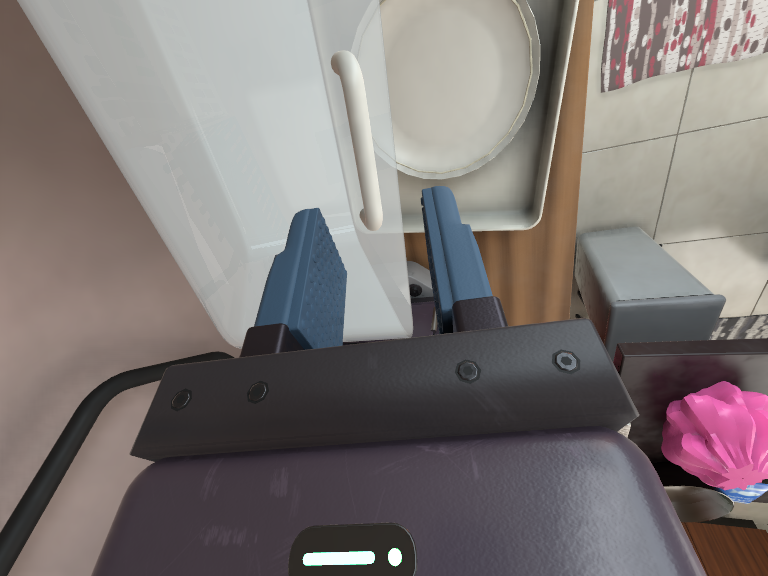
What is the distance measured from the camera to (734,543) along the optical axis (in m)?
2.18

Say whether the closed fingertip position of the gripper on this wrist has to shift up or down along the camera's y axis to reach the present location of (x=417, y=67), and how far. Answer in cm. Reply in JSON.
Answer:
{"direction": "up", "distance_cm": 22.9}

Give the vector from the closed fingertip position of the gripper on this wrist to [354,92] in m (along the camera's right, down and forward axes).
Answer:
(-0.011, -0.066, 0.014)

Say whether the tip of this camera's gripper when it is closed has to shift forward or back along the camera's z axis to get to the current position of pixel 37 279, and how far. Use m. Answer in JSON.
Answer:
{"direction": "forward", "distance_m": 0.137}

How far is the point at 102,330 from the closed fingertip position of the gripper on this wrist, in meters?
0.33

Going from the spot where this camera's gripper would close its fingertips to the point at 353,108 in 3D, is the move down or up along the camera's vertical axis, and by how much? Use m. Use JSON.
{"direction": "up", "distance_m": 0.061}

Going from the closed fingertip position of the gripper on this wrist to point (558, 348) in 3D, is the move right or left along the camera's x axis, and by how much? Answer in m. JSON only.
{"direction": "right", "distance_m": 0.035}

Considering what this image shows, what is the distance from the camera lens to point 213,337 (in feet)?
1.40

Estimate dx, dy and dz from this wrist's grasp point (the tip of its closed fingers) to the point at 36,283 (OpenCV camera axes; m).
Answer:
(-0.284, 0.017, 0.136)

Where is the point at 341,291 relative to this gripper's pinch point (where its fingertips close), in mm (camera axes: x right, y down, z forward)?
(-15, 22, 2)

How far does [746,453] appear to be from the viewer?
23.74 inches

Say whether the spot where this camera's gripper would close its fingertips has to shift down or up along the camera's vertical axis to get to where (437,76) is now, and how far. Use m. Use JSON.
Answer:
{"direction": "up", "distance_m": 0.220}

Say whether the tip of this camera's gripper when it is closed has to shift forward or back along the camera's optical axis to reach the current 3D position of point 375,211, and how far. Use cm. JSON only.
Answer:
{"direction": "forward", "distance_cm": 4.8}

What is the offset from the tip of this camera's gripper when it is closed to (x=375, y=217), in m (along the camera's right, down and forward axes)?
(-0.003, -0.019, 0.050)

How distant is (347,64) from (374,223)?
7.5 centimetres

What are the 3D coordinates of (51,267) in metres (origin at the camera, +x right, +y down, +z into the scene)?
(-0.284, -0.018, 0.276)

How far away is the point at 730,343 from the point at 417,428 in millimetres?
900

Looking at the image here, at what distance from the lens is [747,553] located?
2.13 meters

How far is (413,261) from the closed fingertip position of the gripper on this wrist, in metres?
0.44

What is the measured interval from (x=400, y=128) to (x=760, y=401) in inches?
33.31
